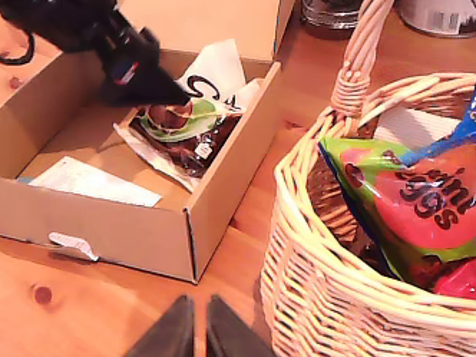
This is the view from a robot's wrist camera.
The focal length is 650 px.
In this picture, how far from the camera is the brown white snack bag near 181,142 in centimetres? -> 51.9 cm.
